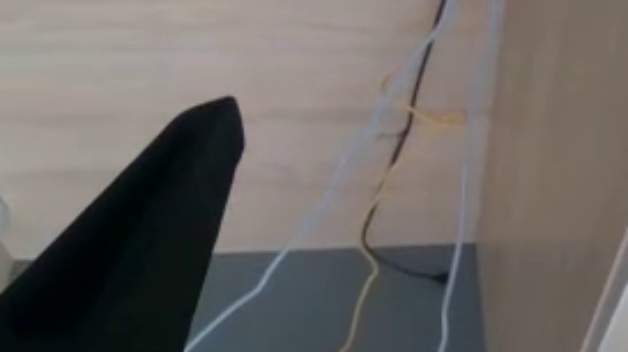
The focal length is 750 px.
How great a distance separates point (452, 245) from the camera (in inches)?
48.02

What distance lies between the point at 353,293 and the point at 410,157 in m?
0.256

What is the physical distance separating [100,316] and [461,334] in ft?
3.598

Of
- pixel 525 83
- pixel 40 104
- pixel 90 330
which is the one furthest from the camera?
pixel 40 104

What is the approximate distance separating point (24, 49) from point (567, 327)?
0.731 meters

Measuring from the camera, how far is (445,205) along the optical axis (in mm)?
1144

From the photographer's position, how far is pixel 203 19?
36.67 inches

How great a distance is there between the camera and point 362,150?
107.2cm

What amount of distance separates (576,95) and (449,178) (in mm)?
559

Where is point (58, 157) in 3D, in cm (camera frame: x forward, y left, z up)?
(113.9, 34.2, 2.6)

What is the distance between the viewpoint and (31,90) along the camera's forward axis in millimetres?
1044

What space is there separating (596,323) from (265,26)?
0.563 m

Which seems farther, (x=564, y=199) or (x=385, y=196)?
(x=385, y=196)

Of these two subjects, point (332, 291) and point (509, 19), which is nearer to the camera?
point (509, 19)

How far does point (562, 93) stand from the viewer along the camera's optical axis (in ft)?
1.889

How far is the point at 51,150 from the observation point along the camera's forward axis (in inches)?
44.54

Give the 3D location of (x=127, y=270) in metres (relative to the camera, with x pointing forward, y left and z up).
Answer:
(0.096, 0.021, -0.011)

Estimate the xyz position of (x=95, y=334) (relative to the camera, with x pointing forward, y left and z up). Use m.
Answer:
(0.088, 0.023, -0.017)

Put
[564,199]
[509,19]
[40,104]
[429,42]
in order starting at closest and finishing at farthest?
[564,199]
[509,19]
[429,42]
[40,104]

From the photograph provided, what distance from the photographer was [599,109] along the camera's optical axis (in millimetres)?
481

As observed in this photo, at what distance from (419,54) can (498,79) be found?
10.2cm

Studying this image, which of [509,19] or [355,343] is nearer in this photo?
[509,19]

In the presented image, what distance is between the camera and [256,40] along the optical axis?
0.945 metres
